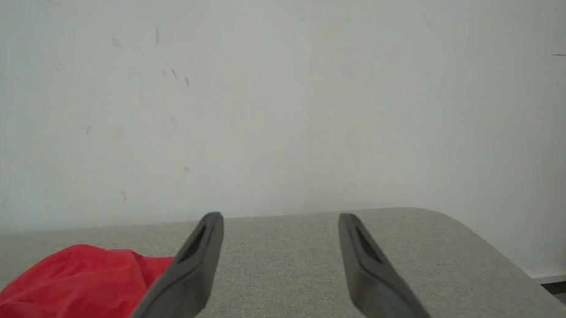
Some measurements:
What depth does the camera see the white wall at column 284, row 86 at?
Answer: 51.4 cm.
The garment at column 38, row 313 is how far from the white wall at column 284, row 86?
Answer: 42.7 cm.
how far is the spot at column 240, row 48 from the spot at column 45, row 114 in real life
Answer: 33.6 cm.
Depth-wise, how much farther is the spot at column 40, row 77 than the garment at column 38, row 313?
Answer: 27.6 cm.
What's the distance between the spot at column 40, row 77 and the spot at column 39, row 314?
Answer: 41.8 cm.
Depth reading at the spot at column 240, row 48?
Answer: 48.4 cm.
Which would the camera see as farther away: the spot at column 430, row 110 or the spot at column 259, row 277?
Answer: The spot at column 430, row 110.
